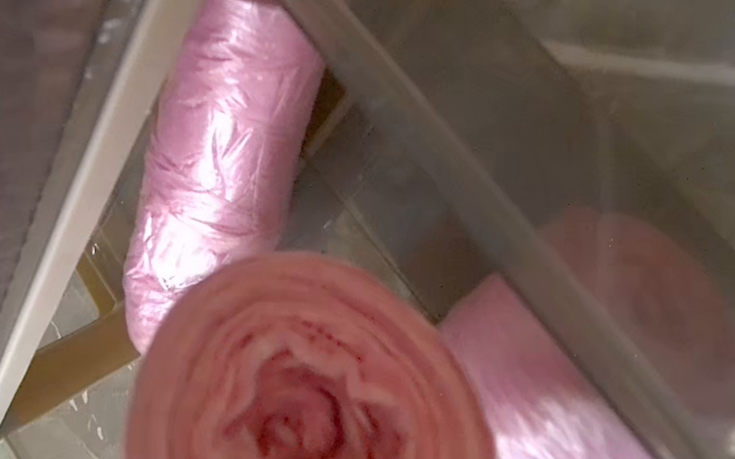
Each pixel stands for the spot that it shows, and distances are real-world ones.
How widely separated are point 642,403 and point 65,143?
3.14 inches

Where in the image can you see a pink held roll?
[305,437]

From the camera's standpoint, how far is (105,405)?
0.302 metres

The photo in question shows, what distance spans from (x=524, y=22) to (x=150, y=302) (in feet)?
0.362

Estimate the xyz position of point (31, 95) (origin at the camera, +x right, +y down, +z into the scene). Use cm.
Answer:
(-4.3, -1.6, 7.1)

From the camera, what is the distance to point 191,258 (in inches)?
5.76

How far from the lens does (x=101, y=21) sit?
69 mm

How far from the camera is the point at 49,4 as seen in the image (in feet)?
0.201

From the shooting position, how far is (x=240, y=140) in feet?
0.423

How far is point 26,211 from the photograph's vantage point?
0.091 metres

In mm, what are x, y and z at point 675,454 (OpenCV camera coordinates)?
(31, 22, 72)

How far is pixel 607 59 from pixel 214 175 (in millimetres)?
84

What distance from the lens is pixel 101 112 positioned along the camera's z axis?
8.3 cm

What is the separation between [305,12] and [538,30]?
0.077 metres

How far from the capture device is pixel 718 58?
0.408 ft
